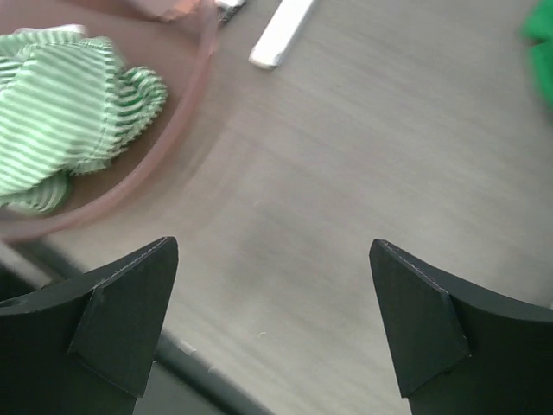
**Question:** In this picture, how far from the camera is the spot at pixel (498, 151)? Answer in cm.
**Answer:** 39.1 cm.

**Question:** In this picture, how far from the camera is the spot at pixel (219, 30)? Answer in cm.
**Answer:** 44.6 cm.

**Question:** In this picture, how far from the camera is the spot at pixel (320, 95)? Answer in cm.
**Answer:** 41.9 cm.

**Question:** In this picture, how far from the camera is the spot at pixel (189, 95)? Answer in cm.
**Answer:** 31.7 cm.

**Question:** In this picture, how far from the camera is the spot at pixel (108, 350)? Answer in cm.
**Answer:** 9.2 cm.

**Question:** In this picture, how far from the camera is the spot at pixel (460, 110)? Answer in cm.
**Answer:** 40.5 cm.

